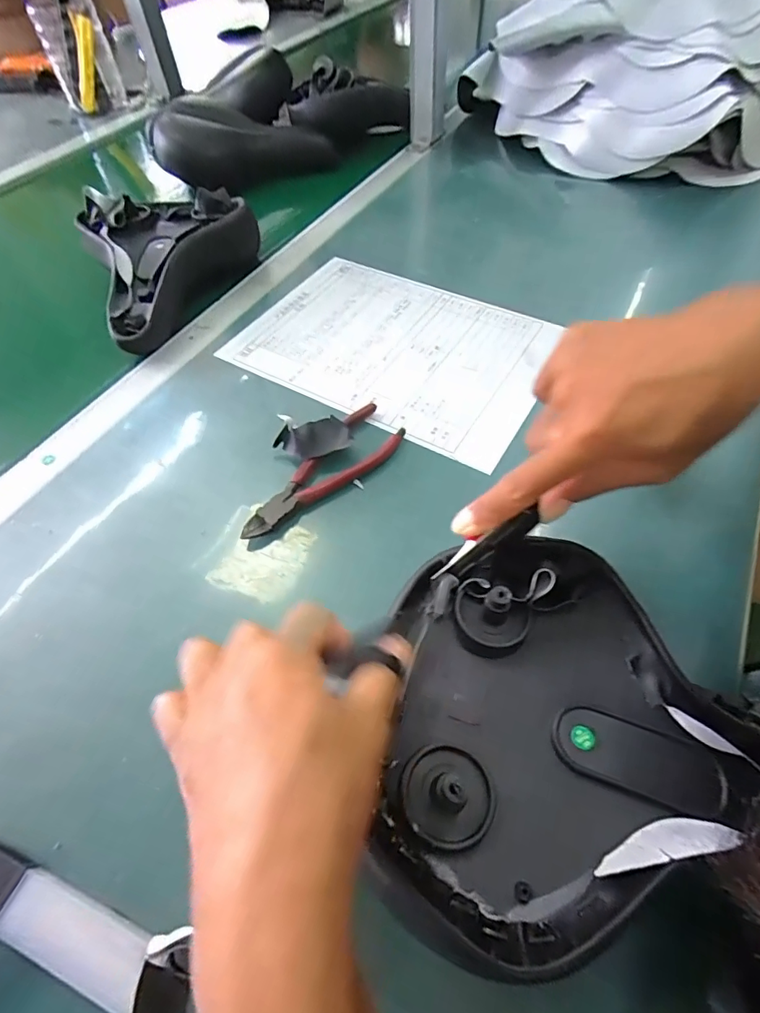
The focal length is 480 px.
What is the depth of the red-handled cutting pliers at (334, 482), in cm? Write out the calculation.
Opposite edges: (241, 539), (375, 405)
Actual size parallel to the image plane: about 14.8 cm
Size in pixels = sqrt((375 - 241)^2 + (539 - 405)^2) = 190 px
Distance from the camera = focal length * actual size / size in pixels = 480 * 14.8 / 190 = 37.4 cm
